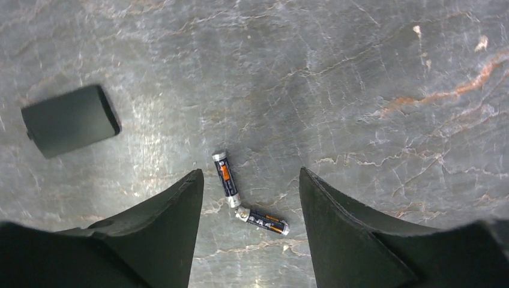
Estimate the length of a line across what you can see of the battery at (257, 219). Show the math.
Real span ≈ 4.3 cm
Edge pixels: (236, 212), (288, 229)
Span in pixels = √((288 - 236)² + (229 - 212)²) = 55 px
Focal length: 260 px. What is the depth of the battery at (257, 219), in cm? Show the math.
Depth = focal length × real span / span in pixels = 260 × 4.3 / 55 = 20.3 cm
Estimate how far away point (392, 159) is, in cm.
19.6
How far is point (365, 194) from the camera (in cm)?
20.1
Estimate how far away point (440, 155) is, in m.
0.196
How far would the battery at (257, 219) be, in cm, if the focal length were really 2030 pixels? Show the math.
Depth = focal length × real span / span in pixels = 2030 × 4.3 / 55 = 158.7 cm
